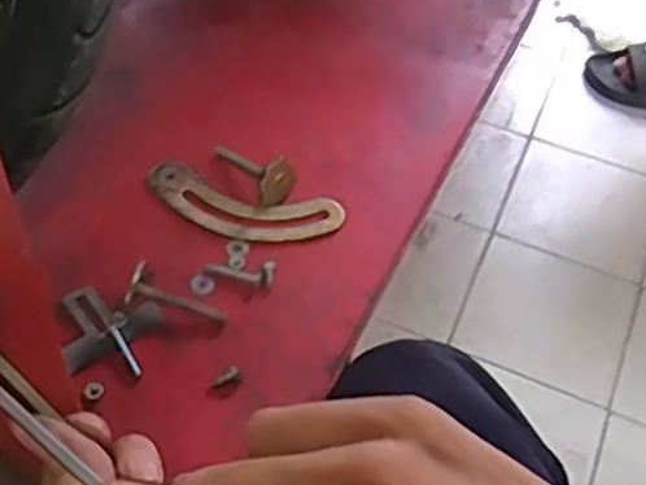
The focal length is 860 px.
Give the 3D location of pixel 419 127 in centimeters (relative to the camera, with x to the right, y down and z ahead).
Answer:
(6.9, -8.4, 64.2)

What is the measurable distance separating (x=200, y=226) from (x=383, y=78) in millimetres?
212

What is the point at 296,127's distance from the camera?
638 mm

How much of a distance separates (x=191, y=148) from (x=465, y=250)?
65.8 cm

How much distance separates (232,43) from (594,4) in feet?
3.485

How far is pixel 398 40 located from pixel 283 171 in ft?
0.678

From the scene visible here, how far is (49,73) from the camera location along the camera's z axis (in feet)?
1.486

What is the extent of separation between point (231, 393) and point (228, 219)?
0.131m

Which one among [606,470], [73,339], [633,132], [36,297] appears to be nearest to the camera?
[36,297]

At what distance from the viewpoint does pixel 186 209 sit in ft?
1.880

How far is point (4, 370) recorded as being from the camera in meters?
0.244

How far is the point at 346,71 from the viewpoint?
68.1 cm

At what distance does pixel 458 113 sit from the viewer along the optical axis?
647mm

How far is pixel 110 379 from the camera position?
1.606ft

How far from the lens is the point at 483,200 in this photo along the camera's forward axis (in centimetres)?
126.1

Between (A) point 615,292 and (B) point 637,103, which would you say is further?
(B) point 637,103

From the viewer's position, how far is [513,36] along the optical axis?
0.707 m

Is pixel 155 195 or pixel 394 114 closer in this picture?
pixel 155 195

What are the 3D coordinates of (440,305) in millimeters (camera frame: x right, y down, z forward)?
(149, 81, 1124)

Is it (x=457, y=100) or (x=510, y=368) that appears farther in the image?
(x=510, y=368)

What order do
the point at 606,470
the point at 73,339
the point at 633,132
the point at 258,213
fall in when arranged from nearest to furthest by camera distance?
the point at 73,339, the point at 258,213, the point at 606,470, the point at 633,132

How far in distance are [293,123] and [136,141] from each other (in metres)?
0.116

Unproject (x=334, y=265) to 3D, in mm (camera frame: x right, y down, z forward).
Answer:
(6, 14, 549)
